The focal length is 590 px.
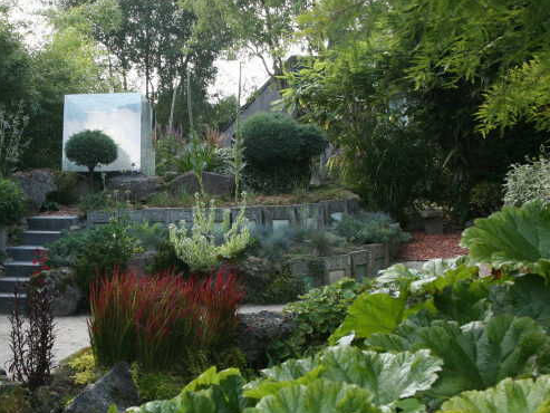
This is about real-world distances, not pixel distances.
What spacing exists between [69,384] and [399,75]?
7.06m

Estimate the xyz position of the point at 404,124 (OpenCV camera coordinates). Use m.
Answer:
(2.10, -1.34, 9.78)

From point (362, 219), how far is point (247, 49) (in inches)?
551

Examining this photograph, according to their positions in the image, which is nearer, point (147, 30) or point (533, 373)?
point (533, 373)

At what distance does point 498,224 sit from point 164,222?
22.2ft

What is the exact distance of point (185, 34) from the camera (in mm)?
23168

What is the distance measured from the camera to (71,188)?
9.44 meters

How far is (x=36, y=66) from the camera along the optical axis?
10.8 m

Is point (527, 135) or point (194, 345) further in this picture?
point (527, 135)

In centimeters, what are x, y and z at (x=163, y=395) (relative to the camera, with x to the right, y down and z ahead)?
(-59, 100, 306)

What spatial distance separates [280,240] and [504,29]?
4826mm

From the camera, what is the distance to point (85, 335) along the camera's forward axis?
5.13 m

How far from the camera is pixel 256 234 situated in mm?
7011

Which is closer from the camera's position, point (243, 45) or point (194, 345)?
point (194, 345)

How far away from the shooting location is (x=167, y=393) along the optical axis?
3.06 m

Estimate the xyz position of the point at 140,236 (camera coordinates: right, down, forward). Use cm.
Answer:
(-161, 35, 690)

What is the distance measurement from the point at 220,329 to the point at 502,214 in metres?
2.39

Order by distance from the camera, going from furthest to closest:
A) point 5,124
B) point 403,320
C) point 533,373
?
point 5,124
point 403,320
point 533,373

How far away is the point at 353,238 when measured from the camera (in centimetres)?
732

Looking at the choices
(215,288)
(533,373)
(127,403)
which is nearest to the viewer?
(533,373)

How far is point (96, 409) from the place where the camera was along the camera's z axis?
2.87 metres

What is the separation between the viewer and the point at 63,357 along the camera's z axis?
435 centimetres

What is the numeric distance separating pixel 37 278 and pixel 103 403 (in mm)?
1945
